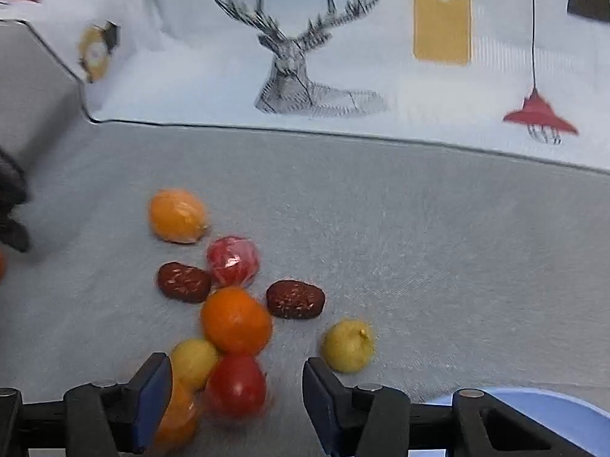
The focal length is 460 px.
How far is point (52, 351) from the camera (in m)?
0.26
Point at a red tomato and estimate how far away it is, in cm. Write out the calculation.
Location: (236, 387)
Opposite edges: (233, 420), (239, 355)
Size in pixels = sqrt((239 - 233)^2 + (420 - 355)^2) = 65 px
Actual size ≈ 3.1 cm
Depth = focal length * actual size / size in pixels = 460 * 3.1 / 65 = 21.9 cm
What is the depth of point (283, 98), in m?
0.42
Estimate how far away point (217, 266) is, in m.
0.26
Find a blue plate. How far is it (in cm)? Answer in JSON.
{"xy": [609, 436], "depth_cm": 14.8}
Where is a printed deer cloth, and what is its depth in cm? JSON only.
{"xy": [364, 33], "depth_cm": 41.3}
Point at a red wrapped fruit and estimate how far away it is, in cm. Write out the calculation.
Location: (233, 262)
Opposite edges: (207, 261), (259, 260)
Size in pixels = sqrt((259 - 207)^2 + (261 - 260)^2) = 52 px
Actual size ≈ 3.0 cm
Depth = focal length * actual size / size in pixels = 460 * 3.0 / 52 = 26.5 cm
